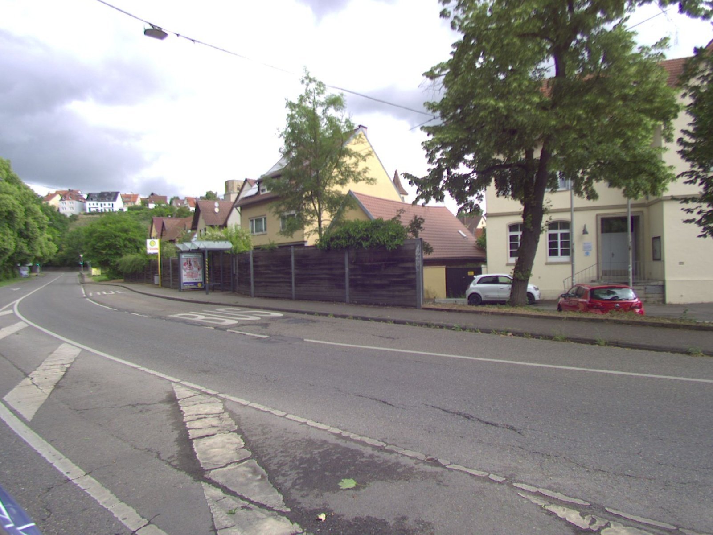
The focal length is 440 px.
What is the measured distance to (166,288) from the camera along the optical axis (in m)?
30.6

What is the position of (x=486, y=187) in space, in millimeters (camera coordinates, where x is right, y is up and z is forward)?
(4701, 2833, 16279)

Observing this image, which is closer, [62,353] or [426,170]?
[62,353]

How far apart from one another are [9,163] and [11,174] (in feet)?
4.80

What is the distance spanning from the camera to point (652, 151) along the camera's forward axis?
12755 millimetres

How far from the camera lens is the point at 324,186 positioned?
648 inches

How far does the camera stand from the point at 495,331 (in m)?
9.49

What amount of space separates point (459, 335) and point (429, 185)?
6.81m

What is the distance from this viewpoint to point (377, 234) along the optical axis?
13915 mm

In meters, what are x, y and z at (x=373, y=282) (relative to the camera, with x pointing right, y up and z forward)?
(0.55, -0.48, 14.59)

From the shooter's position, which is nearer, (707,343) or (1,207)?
(707,343)

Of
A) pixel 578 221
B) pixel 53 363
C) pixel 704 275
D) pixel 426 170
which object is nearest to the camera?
pixel 53 363

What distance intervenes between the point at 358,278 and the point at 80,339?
821cm

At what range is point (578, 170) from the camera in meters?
14.4

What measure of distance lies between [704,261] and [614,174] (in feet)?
31.0

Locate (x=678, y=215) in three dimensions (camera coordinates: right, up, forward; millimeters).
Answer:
(14038, 2215, 19894)

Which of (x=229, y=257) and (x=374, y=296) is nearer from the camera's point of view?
(x=374, y=296)

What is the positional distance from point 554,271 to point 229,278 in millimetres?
17545

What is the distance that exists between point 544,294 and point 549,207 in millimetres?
11868

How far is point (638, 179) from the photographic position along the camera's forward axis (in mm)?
13835

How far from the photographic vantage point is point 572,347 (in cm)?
799

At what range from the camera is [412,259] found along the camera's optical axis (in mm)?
13477

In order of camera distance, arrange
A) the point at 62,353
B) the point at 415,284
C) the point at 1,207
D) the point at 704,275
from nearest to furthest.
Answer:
the point at 62,353
the point at 415,284
the point at 704,275
the point at 1,207
